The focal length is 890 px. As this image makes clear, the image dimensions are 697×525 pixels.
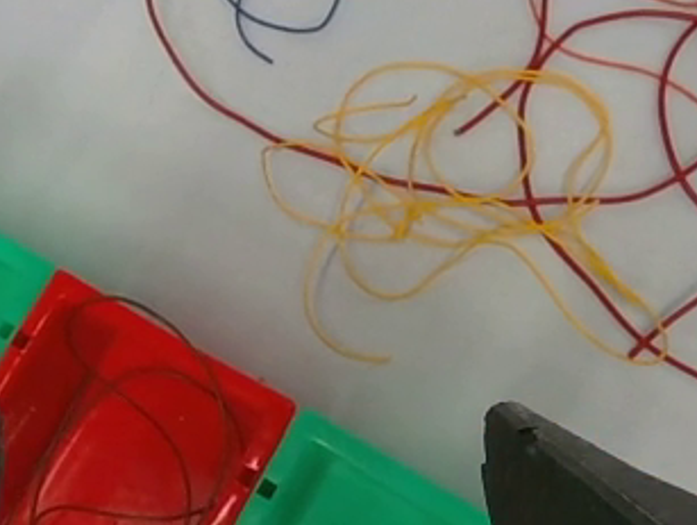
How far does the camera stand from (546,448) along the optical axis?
0.396ft

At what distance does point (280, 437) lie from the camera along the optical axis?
34.6 centimetres

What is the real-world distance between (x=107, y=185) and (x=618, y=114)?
0.863 ft

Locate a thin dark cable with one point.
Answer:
(114, 512)

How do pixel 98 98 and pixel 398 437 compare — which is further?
pixel 98 98

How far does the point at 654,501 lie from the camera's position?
10.0 centimetres

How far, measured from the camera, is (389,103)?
1.546 feet

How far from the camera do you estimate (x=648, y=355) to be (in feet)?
1.406

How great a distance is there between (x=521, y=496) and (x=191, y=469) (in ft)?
1.014

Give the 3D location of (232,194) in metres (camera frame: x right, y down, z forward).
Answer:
(-0.061, -0.035, 0.461)

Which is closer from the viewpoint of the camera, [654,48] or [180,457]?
[180,457]

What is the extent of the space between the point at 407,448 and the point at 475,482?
3.5 cm

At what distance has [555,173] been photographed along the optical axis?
45.6 centimetres

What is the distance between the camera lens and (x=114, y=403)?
424 mm

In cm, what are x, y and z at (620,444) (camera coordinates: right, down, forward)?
(12.4, 8.4, 41.8)

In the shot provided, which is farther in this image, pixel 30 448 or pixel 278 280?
pixel 278 280

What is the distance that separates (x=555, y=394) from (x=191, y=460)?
0.571 feet

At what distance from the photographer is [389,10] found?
0.487 metres
